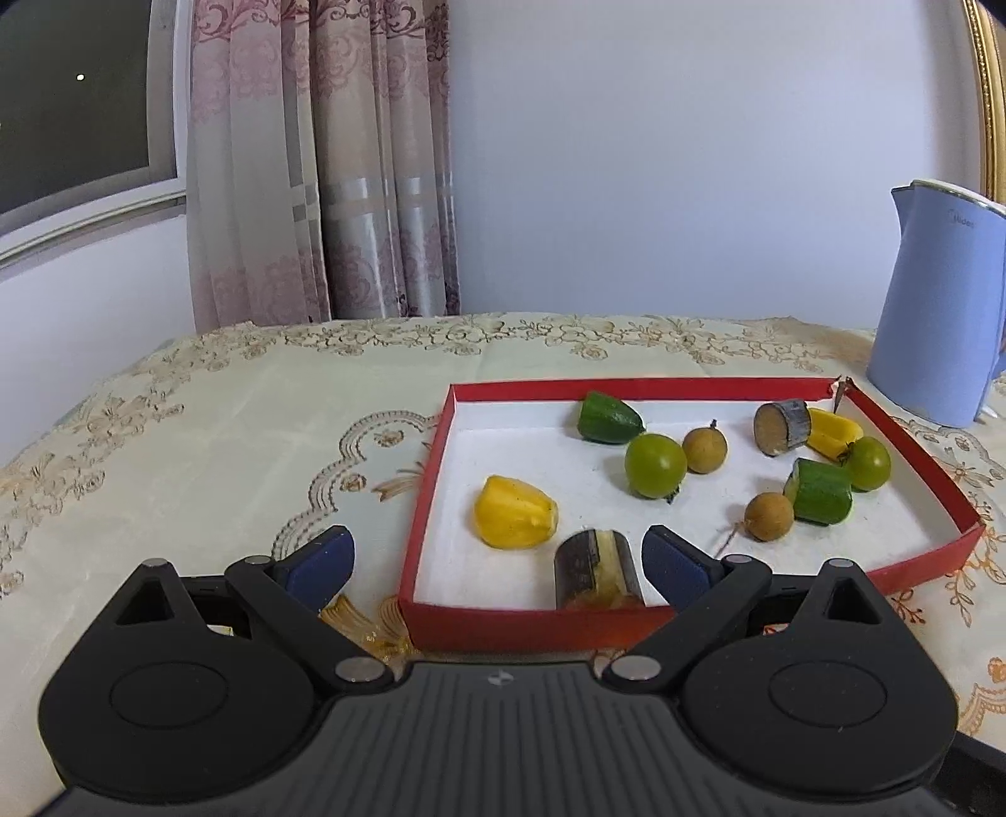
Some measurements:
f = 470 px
How wide is the cut green fruit at pixel (605,418), for grasping purposes? Use meters. Leave out the unit.
0.030
From end to end, how long is the cut green fruit at pixel (605,418)? Use meters. Leave out the unit.
0.042
camera to the cut green fruit at pixel (605,418) distance pls
Use meters. Leave out the unit.
0.293
